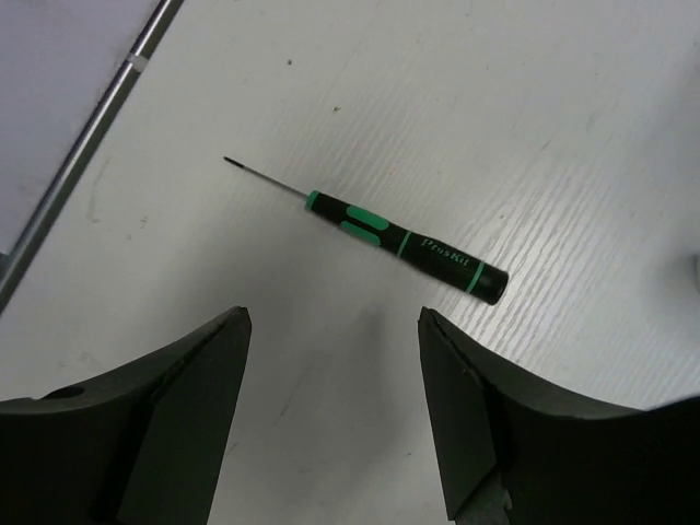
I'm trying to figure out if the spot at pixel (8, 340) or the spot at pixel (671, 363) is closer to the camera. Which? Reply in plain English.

The spot at pixel (671, 363) is closer.

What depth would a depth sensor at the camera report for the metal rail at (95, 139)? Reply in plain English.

Somewhere near 22.6 cm.

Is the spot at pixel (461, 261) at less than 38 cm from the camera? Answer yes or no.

yes

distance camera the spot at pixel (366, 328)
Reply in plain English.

Estimated at 20.7 cm.

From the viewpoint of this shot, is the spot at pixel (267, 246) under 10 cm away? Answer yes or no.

no

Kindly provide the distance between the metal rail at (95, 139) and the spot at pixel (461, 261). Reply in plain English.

I'd say 19.9 cm.

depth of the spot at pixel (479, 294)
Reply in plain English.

Somewhere near 19.3 cm.

